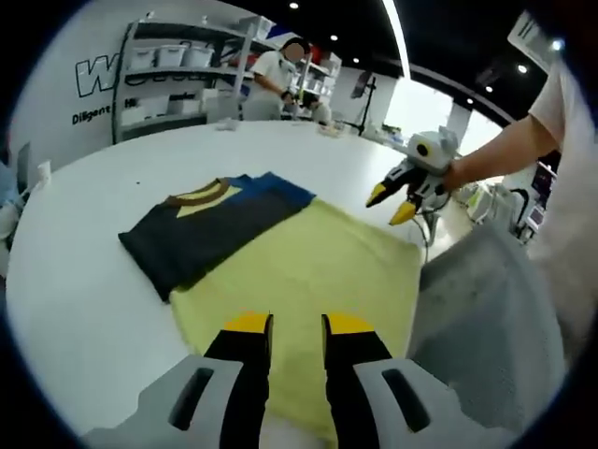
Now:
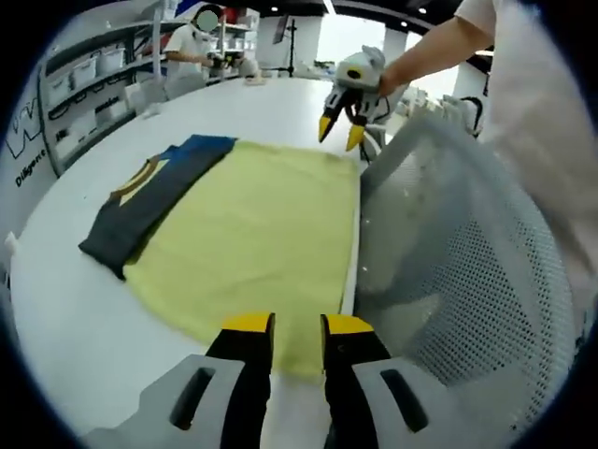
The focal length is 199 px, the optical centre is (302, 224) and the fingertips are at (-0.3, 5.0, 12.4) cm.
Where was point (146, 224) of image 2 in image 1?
[207, 257]
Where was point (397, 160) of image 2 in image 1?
[455, 260]
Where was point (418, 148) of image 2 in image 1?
[477, 253]
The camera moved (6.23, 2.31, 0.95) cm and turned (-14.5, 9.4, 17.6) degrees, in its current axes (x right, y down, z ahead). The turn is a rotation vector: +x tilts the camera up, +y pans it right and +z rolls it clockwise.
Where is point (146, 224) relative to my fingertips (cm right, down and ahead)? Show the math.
Match in image 1: (207, 257)
Lens distortion: too large to triangulate
Depth by eye ~ 20.8 cm
Right of the camera ~ -21.3 cm
Down from the camera ~ 0.1 cm
Offset = (right, down, depth) - fingertips = (-21.3, 0.1, 20.8) - (-0.3, 5.0, 12.4) = (-21.0, -4.9, 8.4) cm
Would the fingertips close on that exact spot? no
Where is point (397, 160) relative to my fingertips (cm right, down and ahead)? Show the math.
Match in image 1: (455, 260)
Lens distortion: too large to triangulate
Depth by eye ~ 27.0 cm
Right of the camera ~ 14.6 cm
Down from the camera ~ -9.8 cm
Offset = (right, down, depth) - fingertips = (14.6, -9.8, 27.0) - (-0.3, 5.0, 12.4) = (14.9, -14.8, 14.6) cm
Would the fingertips close on that exact spot? no
